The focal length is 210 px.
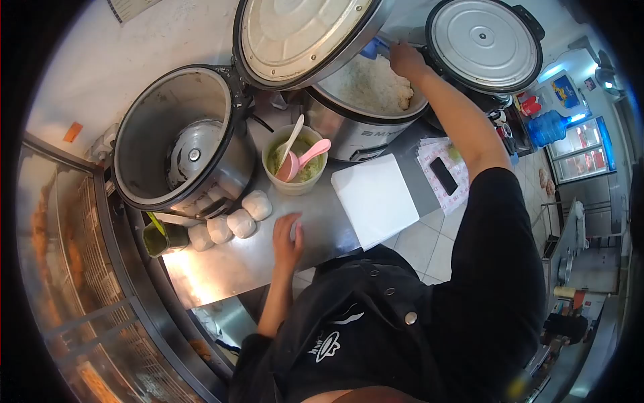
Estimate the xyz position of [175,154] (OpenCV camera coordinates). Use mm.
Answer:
(-508, -179, 505)

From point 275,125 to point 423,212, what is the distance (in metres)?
0.654

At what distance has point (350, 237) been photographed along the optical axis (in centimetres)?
69.1

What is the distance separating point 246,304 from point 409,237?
1.334 m

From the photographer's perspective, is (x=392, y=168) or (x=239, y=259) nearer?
(x=239, y=259)

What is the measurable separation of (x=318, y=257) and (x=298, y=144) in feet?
1.194

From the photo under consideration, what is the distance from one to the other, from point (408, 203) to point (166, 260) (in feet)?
3.064

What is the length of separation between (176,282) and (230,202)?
0.395 meters

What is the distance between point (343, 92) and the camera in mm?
493

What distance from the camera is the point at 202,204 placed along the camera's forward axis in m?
0.556

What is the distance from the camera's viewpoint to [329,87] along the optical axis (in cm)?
44.0

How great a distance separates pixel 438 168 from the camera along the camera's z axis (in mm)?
793

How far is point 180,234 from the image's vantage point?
1.813ft

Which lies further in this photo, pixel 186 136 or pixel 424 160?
pixel 424 160

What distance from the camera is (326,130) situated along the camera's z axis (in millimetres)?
517

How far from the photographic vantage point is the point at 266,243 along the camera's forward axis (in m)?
0.655

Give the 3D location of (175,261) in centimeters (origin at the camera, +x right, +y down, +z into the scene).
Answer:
(-56.5, 18.8, 56.8)

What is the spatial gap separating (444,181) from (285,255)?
0.711 meters

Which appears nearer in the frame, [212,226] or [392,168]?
[212,226]

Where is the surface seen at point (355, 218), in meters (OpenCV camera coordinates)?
(0.079, 0.030, 0.699)

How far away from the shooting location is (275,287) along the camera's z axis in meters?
0.462
